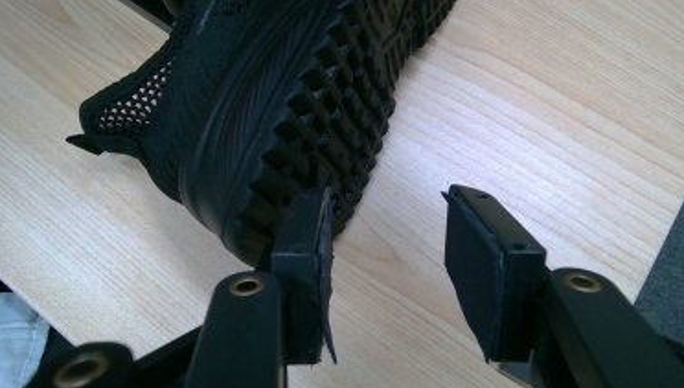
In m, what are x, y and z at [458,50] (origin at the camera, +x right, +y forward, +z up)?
(0.067, 0.226, 0.083)

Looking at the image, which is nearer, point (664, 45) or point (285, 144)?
point (285, 144)

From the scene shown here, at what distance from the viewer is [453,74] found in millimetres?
222

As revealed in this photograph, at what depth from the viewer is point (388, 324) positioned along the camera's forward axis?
0.182 m

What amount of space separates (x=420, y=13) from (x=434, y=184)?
8.4cm

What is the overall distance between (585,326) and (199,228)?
0.176m

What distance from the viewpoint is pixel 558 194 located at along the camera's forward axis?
201 millimetres

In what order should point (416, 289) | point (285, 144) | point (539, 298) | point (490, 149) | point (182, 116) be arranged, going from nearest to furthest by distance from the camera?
point (539, 298)
point (285, 144)
point (182, 116)
point (416, 289)
point (490, 149)

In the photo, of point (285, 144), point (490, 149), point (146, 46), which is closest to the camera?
point (285, 144)

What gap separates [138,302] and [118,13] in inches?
6.64

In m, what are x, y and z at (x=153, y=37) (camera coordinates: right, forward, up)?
(-0.109, 0.233, 0.090)

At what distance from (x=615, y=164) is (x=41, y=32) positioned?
1.082 ft

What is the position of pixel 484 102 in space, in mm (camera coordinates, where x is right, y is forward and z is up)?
(79, 217, 51)

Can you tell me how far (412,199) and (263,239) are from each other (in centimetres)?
9.1

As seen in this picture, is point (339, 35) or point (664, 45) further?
point (664, 45)

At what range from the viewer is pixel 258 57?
5.23 inches

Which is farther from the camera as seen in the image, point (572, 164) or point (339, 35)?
point (572, 164)

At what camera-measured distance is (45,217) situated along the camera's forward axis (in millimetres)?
203

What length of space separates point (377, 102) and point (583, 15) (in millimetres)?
156

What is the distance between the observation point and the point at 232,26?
146mm

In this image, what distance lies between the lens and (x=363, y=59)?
0.156 meters

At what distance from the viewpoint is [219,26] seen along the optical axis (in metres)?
0.151

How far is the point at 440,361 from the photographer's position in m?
0.177
